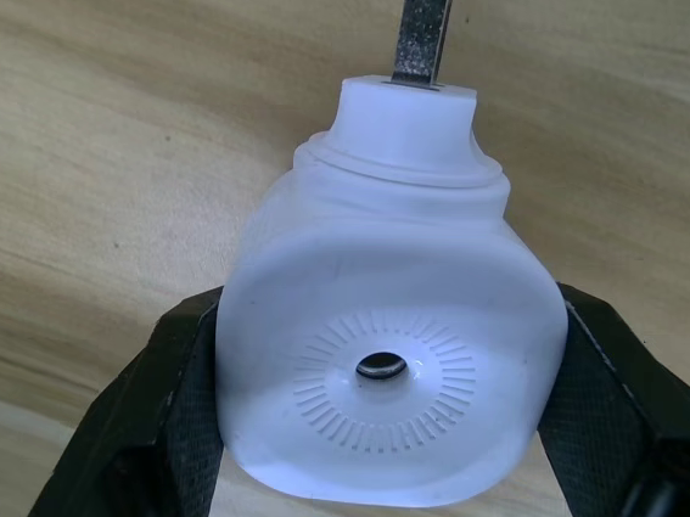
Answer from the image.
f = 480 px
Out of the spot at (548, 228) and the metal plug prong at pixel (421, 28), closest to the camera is the metal plug prong at pixel (421, 28).
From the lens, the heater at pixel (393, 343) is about 0.077 m away.
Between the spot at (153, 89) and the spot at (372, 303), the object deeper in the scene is the spot at (153, 89).
